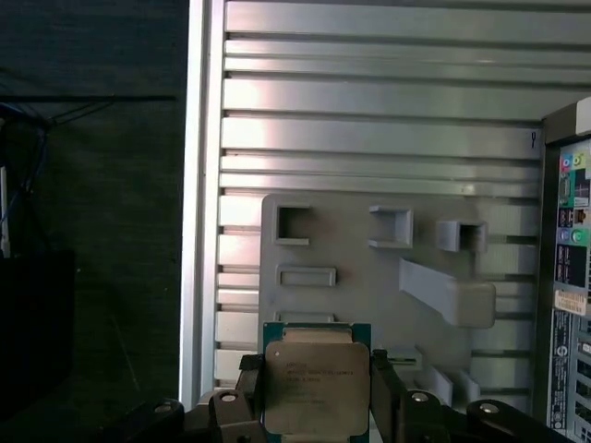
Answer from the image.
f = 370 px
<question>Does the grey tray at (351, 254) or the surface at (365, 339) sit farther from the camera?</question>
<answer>The grey tray at (351, 254)</answer>
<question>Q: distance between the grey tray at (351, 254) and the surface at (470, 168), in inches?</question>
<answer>~6.0 in</answer>
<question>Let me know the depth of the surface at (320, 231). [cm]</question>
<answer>~37.0 cm</answer>
